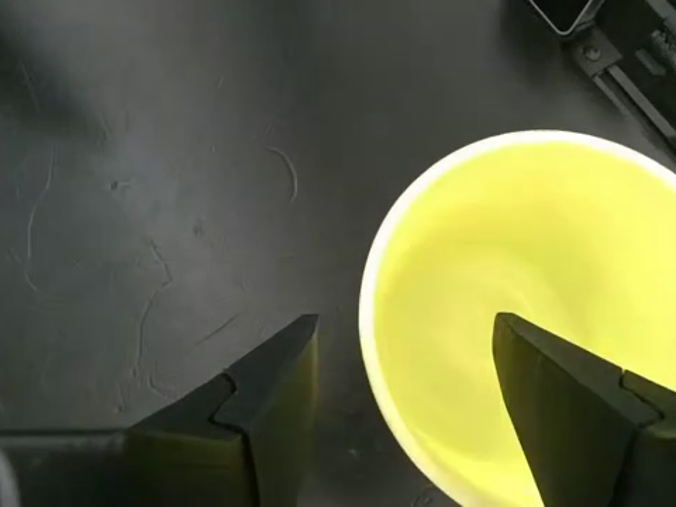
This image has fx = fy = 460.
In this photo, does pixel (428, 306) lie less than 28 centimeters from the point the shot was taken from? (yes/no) Yes.
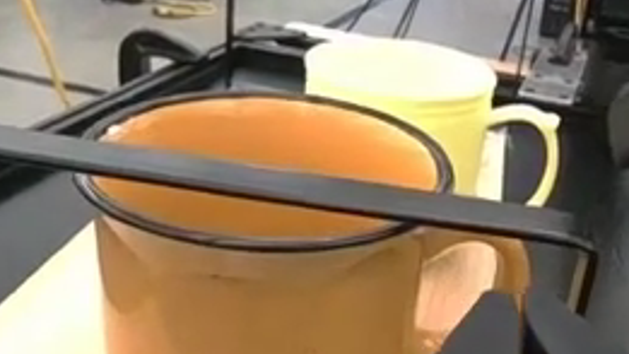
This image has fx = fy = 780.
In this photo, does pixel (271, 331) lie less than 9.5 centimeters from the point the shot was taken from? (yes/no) No.
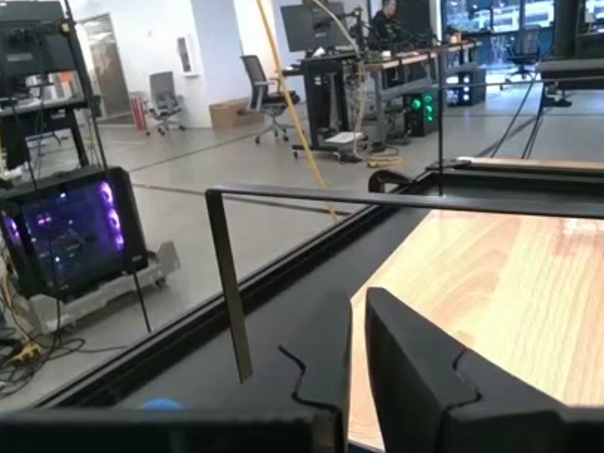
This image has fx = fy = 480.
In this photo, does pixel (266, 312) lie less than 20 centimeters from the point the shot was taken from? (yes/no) No.
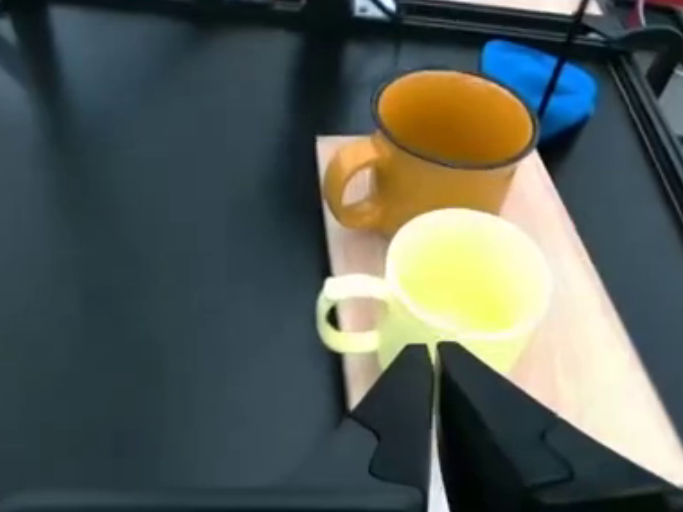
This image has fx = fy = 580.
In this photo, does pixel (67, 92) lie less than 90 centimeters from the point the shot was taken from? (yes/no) Yes.
